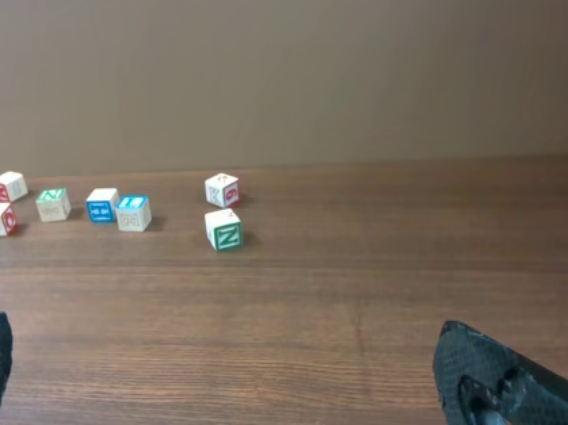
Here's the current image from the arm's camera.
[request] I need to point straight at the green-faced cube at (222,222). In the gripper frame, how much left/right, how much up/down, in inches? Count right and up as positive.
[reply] -0.1, -6.1
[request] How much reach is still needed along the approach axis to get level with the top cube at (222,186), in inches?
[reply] 15.9
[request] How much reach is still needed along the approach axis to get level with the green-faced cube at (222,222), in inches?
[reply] 12.6
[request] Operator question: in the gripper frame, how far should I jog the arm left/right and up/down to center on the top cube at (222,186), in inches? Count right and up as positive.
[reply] -0.1, -6.0
